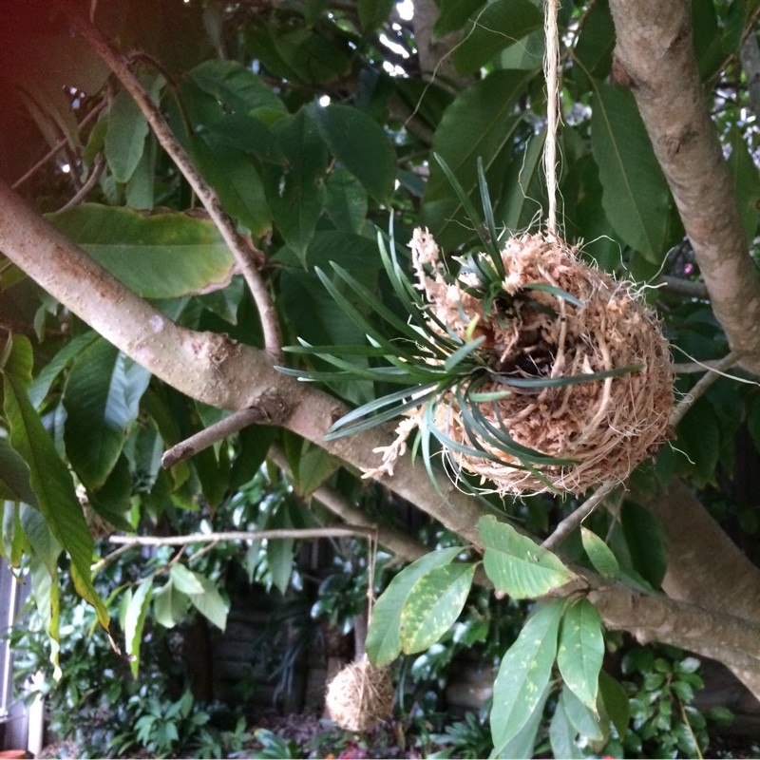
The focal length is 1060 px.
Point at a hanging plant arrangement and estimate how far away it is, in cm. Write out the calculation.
Pixel: (510, 364)
Opposite edges: (291, 347), (670, 407)
Size in pixels = √((670 − 291)² + (407 − 347)²) = 384 px
Actual size ≈ 24.2 cm
Depth = focal length × actual size / size in pixels = 1060 × 24.2 / 384 = 66.8 cm
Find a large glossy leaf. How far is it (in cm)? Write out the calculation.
Pixel: (151, 249)
Opposite edges: (48, 217), (231, 272)
Size in pixels = √((231 − 48)² + (272 − 217)²) = 191 px
Actual size ≈ 16.2 cm
Depth = focal length × actual size / size in pixels = 1060 × 16.2 / 191 = 89.9 cm
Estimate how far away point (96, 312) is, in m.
0.803
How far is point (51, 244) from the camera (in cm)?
79.6
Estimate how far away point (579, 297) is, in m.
0.682
